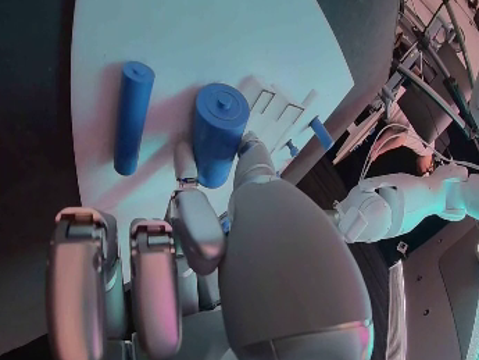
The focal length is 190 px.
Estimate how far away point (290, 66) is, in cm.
14.2
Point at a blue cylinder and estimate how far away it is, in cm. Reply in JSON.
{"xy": [138, 78], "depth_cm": 6.5}
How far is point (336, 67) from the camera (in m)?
0.193
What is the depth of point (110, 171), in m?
0.107
